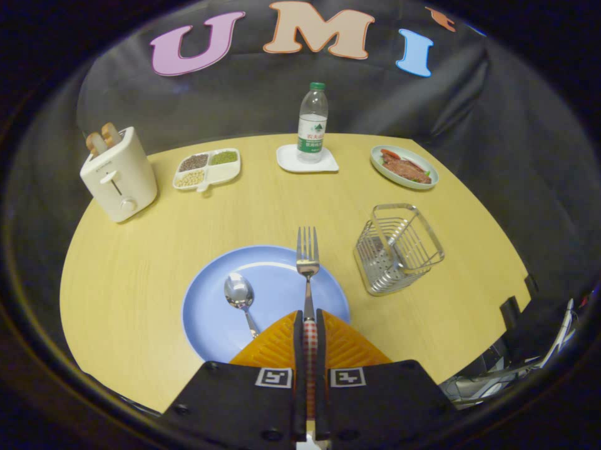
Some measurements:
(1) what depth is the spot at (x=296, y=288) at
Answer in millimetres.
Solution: 260 millimetres
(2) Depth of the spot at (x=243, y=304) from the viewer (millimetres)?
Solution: 233 millimetres
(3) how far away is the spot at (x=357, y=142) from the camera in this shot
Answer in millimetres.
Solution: 617 millimetres
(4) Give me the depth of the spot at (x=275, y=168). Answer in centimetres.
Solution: 46.8 centimetres
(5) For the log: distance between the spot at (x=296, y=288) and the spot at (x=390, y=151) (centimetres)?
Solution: 49.0 centimetres
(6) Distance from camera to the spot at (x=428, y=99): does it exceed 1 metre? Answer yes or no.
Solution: no
